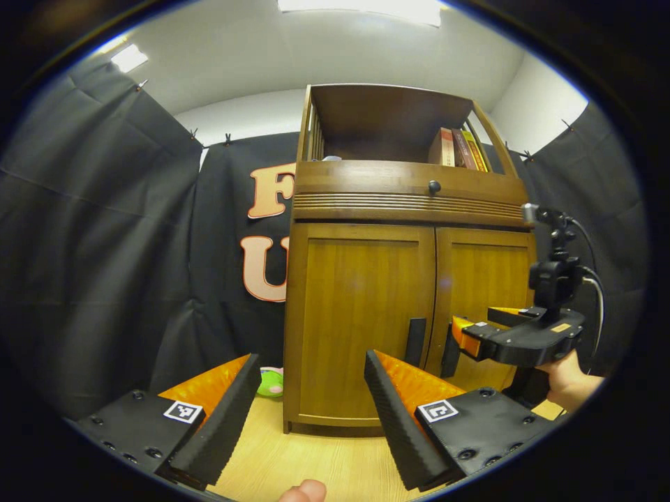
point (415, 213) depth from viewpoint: 41.9 cm
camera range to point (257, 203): 100.2 cm
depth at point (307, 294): 41.1 cm
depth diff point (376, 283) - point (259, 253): -53.9 cm
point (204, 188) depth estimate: 102.6 cm
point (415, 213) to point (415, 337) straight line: 26.5 cm
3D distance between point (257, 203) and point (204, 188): 36.7 cm
